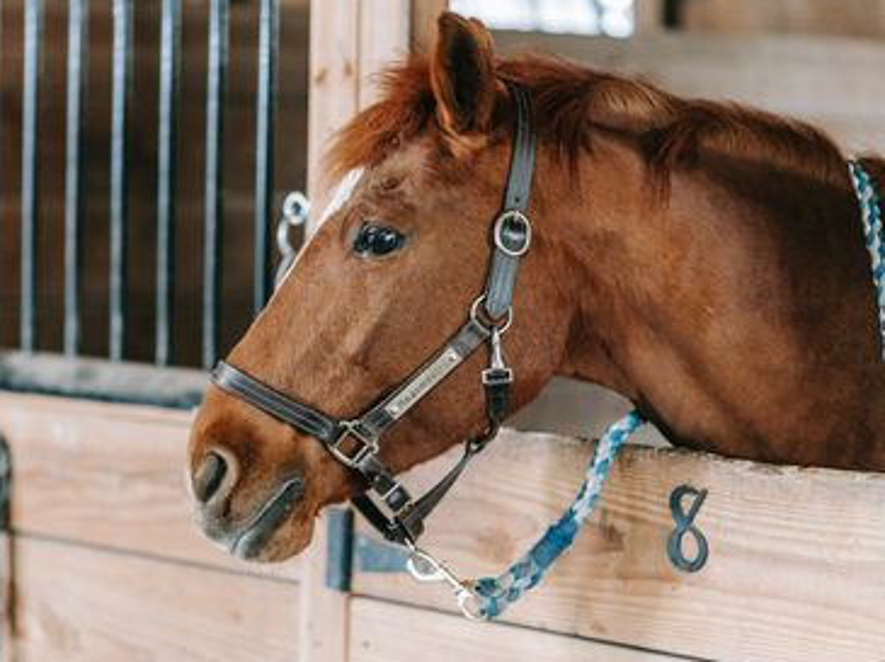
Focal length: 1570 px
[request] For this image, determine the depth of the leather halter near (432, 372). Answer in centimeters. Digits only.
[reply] 170
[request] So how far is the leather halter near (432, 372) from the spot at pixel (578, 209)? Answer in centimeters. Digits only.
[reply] 24
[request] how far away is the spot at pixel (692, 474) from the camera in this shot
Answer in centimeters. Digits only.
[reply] 176
